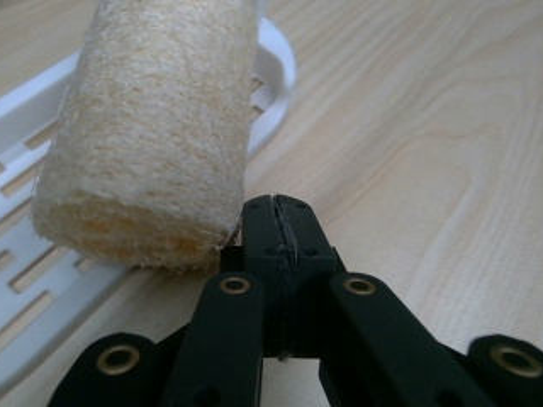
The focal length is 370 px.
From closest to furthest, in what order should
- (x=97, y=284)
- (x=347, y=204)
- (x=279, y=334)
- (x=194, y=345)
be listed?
(x=194, y=345), (x=279, y=334), (x=97, y=284), (x=347, y=204)

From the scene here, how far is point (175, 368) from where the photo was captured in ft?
0.164

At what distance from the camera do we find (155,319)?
0.345ft

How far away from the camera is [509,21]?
0.652ft

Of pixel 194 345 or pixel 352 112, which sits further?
pixel 352 112

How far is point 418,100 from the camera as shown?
162 millimetres

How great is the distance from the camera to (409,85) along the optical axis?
0.165m

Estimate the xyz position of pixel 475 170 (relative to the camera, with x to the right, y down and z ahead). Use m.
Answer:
(0.080, -0.013, 0.152)

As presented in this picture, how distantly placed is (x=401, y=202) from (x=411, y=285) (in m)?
0.030

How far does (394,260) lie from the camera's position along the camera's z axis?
0.128 m

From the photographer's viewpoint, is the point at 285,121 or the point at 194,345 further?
the point at 285,121

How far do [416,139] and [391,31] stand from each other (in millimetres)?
61

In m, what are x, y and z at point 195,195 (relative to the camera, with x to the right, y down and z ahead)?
(-0.018, -0.002, 0.085)

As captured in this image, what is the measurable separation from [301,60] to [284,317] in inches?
4.67

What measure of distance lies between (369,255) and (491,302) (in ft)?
0.143

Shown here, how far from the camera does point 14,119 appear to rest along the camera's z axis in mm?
110

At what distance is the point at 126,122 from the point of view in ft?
0.258
